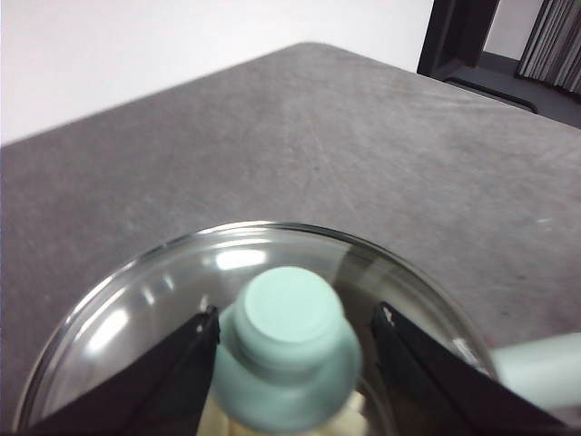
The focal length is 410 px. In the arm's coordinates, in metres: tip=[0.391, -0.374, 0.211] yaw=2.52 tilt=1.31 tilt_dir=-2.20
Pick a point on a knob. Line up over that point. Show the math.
Knob: at (288, 318)
Where the gripper would land: (300, 317)
Error right in the picture: about -0.003 m
Error up in the picture: about -0.007 m
Picture right, in the arm's axes = (cos(yaw), sin(yaw)) = (cos(2.52), sin(2.52)) = (-0.813, 0.582)
Picture up, in the arm's axes = (-sin(yaw), cos(yaw)) = (-0.582, -0.813)
Move = error right * picture right + error up * picture up = -0.003 * (-0.813, 0.582) + (-0.007) * (-0.582, -0.813) = (0.007, 0.004) m
Goal = tip + move = (0.391, -0.374) + (0.007, 0.004) = (0.398, -0.370) m
Length of the move = sqrt(0.007^2 + 0.004^2) = 0.008 m
Lined up already (within 0.02 m)? 0.008 < 0.02, so yes
